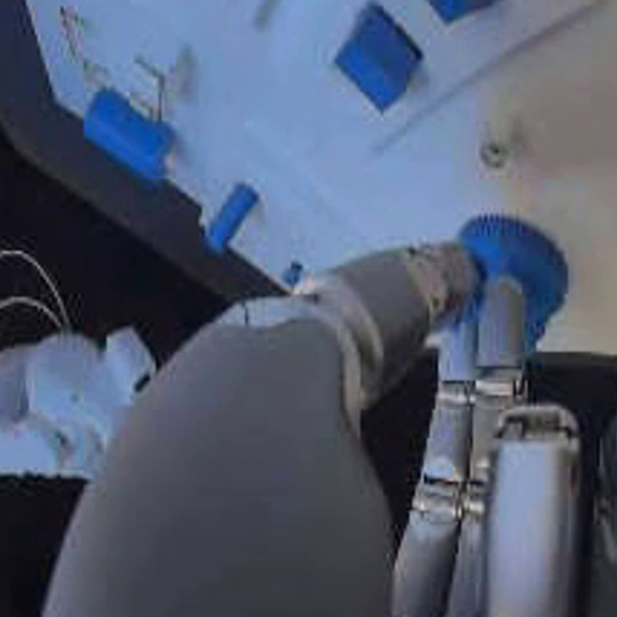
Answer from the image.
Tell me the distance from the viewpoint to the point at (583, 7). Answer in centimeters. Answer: I'd estimate 7.5 centimeters.
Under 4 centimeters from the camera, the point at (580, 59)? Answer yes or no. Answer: no
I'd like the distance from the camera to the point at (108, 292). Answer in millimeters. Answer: Looks like 659 millimeters.
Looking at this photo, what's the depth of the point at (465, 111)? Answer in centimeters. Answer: Somewhere near 13.0 centimeters.
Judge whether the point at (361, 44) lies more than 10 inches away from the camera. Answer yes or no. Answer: no
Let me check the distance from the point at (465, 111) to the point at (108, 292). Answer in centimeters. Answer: It's about 67.0 centimeters.
